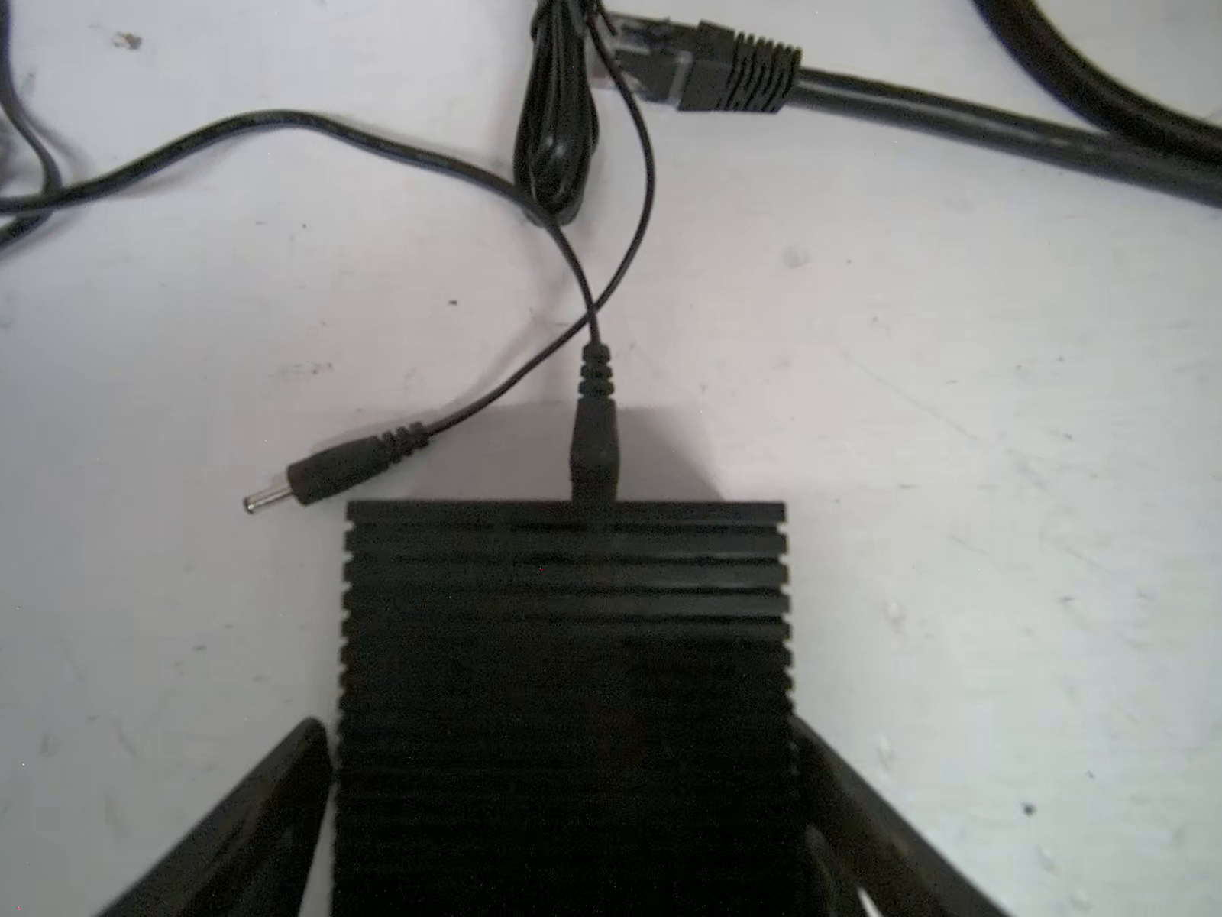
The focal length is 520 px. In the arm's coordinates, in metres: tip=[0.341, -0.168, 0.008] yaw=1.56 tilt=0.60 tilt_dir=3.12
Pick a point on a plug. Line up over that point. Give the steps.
Plug: pixel (358, 460)
Where the gripper would land: (541, 745)
Error right in the picture ≈ -0.035 m
Error up in the picture ≈ 0.049 m
Picture right, in the arm's axes = (cos(yaw), sin(yaw)) = (cos(1.56), sin(1.56)) = (0.011, 1.000)
Picture up, in the arm's axes = (-sin(yaw), cos(yaw)) = (-1.000, 0.011)
Move = error right · picture right + error up · picture up = -0.035 · (0.011, 1.000) + 0.049 · (-1.000, 0.011) = (-0.049, -0.034) m
Goal = tip + move = (0.341, -0.168) + (-0.049, -0.034) = (0.292, -0.202) m
Length of the move = √((-0.049)² + (-0.034)²) = 0.060 m
Lined up already (within 0.02 m)? 0.060 ≥ 0.02, so no
